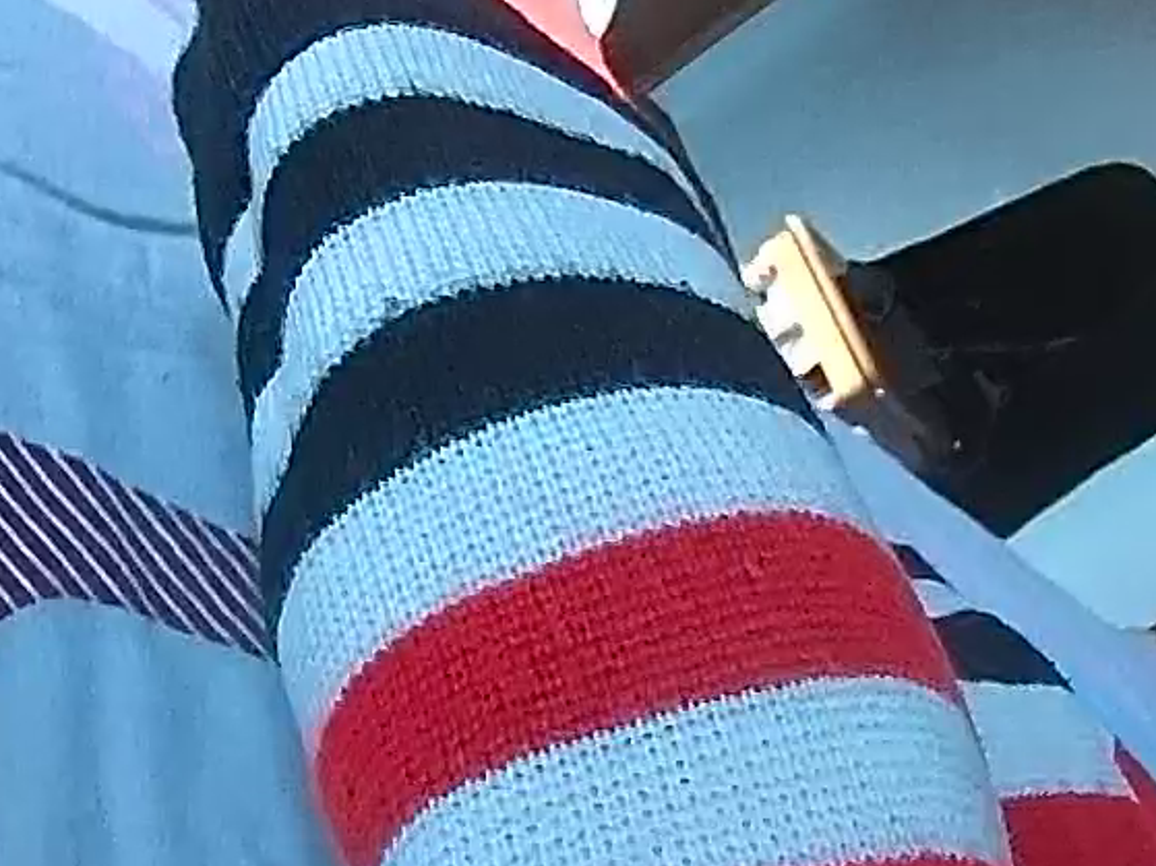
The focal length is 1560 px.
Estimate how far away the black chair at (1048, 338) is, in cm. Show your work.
Physical size ~ 55.6 cm
Endpoints: (996, 208), (1101, 471)
Size in the image = sqrt((1101 - 996)**2 + (471 - 208)**2) = 283 px
Depth = focal length * physical size / size in the image = 1560 * 55.6 / 283 = 306.5 cm
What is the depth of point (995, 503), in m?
2.95
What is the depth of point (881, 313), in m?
2.84
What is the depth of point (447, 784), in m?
0.15
